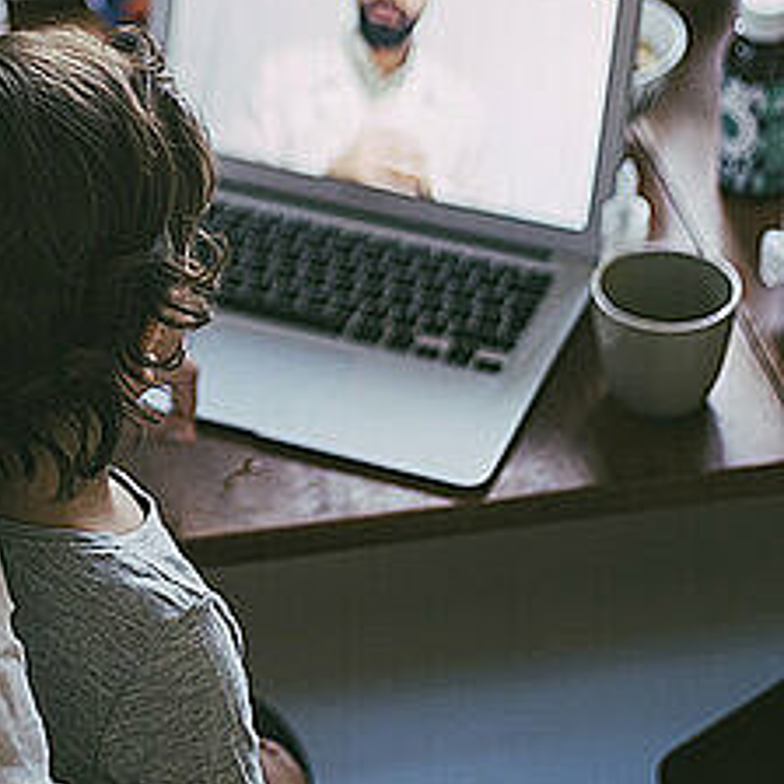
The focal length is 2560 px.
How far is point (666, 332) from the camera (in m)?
1.57
